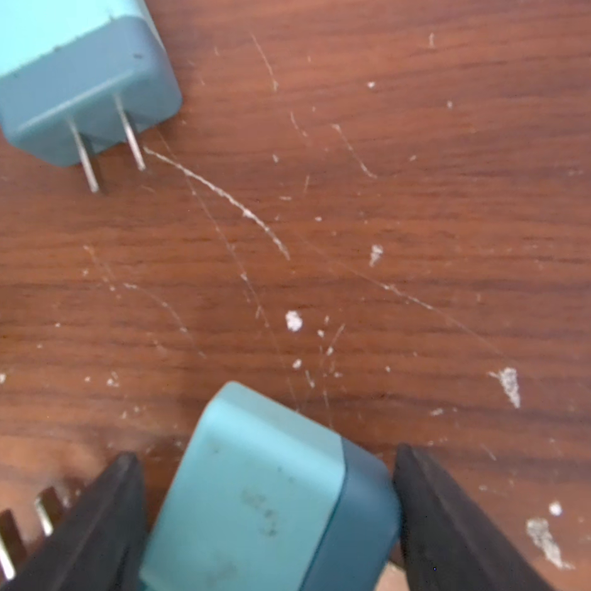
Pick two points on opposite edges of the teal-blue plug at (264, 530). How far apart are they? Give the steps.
Physical size ~ 4.2 cm
Edges: (170, 489), (377, 581)
Size in the image = sqrt((377 - 170)**2 + (581 - 489)**2) = 227 px
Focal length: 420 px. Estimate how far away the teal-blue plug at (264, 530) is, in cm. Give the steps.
Distance = focal length * physical size / size in the image = 420 * 4.2 / 227 = 7.8 cm
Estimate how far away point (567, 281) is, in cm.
11.6
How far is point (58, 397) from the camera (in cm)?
12.5
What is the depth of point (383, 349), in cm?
11.9
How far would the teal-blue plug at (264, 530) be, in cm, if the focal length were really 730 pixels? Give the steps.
Distance = focal length * physical size / size in the image = 730 * 4.2 / 227 = 13.5 cm
